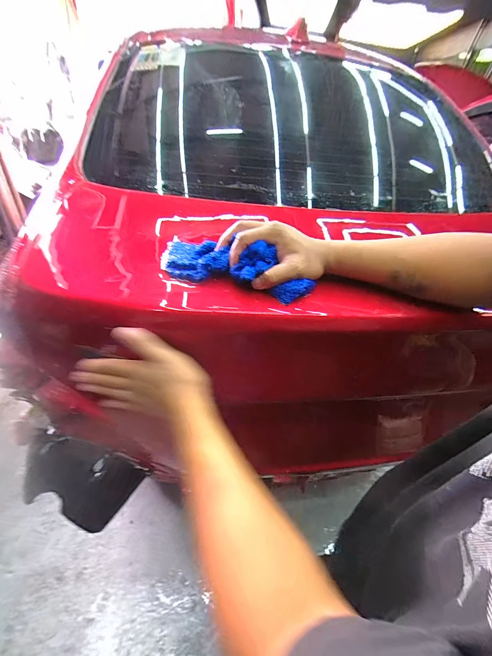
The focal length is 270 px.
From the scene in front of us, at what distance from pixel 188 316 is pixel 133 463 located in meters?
0.49

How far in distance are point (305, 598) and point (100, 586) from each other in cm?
112.2

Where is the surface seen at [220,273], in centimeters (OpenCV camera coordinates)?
(-3.6, -7.7, 38.6)

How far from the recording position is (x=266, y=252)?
0.37m

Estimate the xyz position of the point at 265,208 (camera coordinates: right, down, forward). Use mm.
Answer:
(42, -262, 600)

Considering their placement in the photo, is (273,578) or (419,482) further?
(419,482)

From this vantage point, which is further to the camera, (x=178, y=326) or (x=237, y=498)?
(x=178, y=326)

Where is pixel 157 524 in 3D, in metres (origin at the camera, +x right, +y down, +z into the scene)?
(-0.345, 0.768, 1.070)

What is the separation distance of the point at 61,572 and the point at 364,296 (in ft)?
4.30

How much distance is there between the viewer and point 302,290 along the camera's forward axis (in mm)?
362

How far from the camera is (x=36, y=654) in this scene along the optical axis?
2.632ft

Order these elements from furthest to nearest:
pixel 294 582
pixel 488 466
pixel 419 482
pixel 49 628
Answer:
pixel 49 628 > pixel 419 482 > pixel 488 466 > pixel 294 582

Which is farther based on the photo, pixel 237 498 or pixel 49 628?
pixel 49 628

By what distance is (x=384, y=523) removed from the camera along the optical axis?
1.234 feet

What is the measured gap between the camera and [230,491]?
27.0 cm

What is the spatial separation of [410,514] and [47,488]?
74.4cm

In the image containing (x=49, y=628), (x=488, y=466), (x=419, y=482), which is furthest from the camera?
(x=49, y=628)

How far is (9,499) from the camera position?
1083 mm

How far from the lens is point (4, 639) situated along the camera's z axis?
32.20 inches

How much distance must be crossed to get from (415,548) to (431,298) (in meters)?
0.30

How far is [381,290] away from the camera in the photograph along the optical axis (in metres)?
0.40

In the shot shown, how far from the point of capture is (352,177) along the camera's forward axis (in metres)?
0.67

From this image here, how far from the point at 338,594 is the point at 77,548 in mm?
1190
